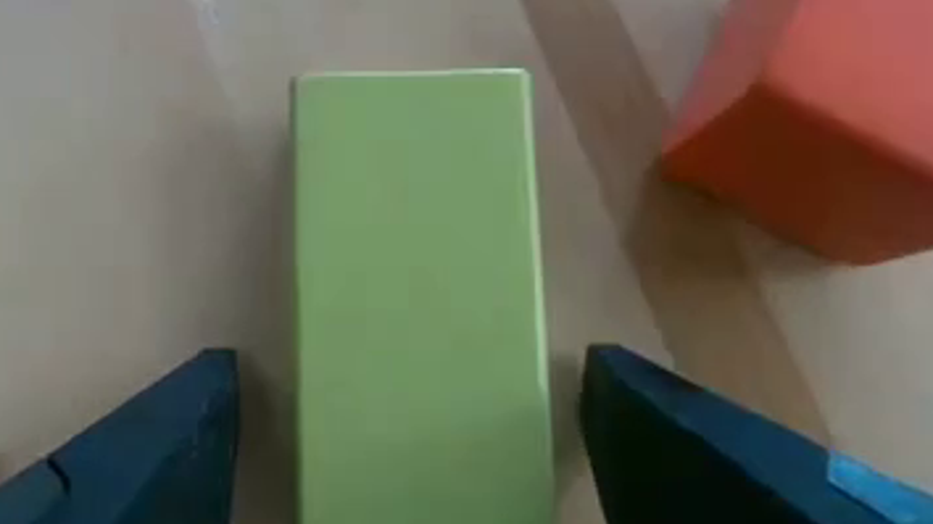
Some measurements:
Input: State the distance between the gripper fingertips and the yellow-green bar.
Output: 0.8 inches.
Input: Give the distance from the end effector fingertips to the orange-red cube.
Output: 2.4 inches.
